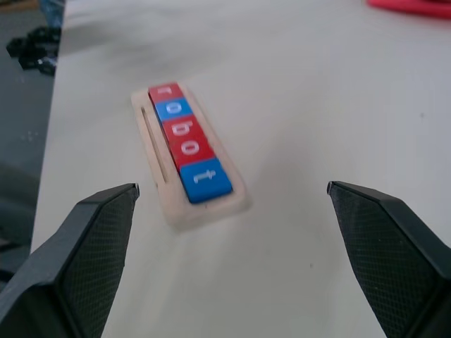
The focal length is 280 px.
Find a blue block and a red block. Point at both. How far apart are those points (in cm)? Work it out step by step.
Blue block: pixel (206, 181), depth ≈ 21.1 cm
Red block: pixel (166, 91), depth ≈ 30.2 cm
Difference in the image plane ≈ 10.5 cm
Depth difference = 30.2 - 21.1 = 9.1 cm
Straight-line distance = sqrt(difference in the image plane^2 + depth difference^2) = sqrt(10.5^2 + 9.1^2) = 13.9 cm
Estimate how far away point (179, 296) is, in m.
0.158
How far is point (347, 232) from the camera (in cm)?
9.1
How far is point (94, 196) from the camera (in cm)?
8.0
